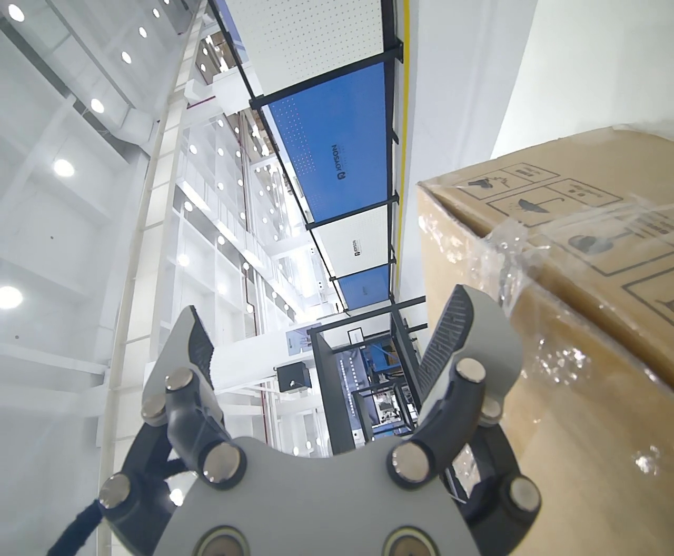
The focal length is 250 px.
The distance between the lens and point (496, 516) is 0.057 meters.
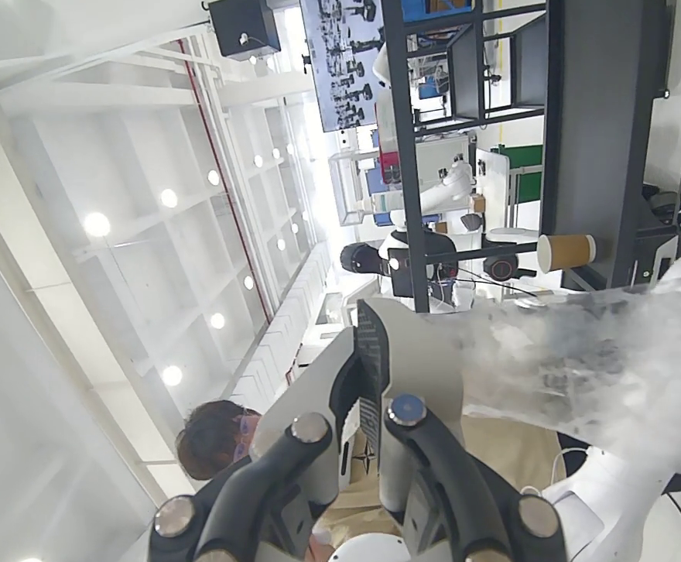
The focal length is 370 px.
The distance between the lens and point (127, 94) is 3.541 meters.
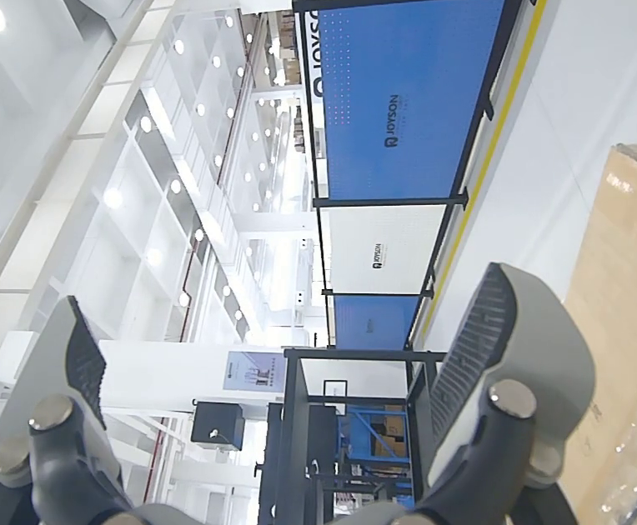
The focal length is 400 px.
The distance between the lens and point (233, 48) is 6.442 meters.
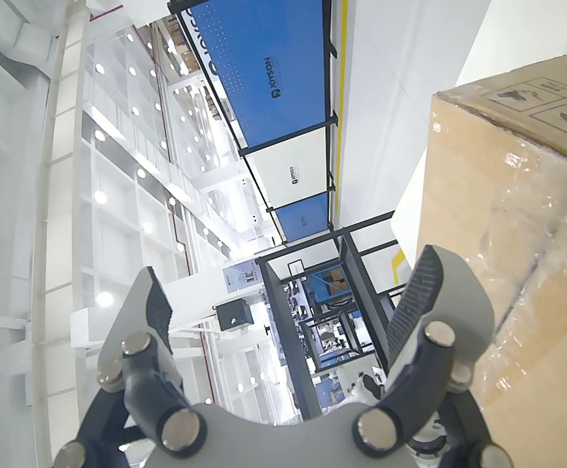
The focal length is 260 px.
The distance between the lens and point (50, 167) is 3.370 meters.
